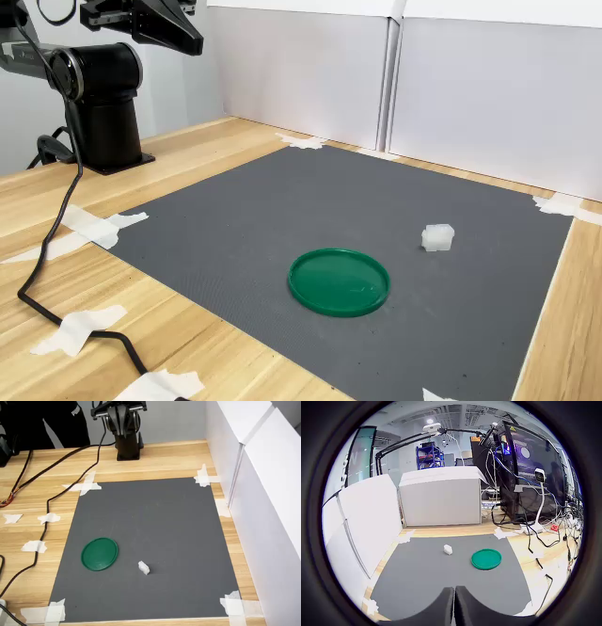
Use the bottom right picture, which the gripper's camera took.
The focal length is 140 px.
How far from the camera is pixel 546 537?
36.7cm

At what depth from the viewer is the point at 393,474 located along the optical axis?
145.09 inches

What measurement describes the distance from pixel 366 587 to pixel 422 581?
19.1cm

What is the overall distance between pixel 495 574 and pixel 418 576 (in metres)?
0.194

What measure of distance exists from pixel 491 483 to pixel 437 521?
333mm

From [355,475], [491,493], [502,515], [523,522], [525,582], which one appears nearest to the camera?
[525,582]

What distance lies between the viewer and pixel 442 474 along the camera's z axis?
1.685 ft

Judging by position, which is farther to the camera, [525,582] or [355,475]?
[355,475]

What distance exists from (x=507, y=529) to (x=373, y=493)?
51.0 cm

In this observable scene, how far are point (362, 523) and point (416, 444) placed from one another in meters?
4.860

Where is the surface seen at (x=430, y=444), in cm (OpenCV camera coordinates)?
(-86.5, -276.4, 422.6)

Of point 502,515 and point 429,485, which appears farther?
point 502,515

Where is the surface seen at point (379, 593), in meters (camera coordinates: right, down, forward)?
(-0.191, 0.200, 0.211)

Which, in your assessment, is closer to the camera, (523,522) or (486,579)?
(486,579)

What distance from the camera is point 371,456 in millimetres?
2084

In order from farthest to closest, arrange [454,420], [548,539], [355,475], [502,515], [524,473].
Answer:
[454,420]
[355,475]
[502,515]
[524,473]
[548,539]

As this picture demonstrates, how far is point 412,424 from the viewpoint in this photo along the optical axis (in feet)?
10.262

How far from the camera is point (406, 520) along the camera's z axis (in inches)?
22.93

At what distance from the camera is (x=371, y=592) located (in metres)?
0.205

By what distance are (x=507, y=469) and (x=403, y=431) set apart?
4493 millimetres

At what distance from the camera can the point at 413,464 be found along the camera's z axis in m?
4.082

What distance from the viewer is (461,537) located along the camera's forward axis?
46.9cm

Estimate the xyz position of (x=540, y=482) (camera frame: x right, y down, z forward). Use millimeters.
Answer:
(345, -140, 376)
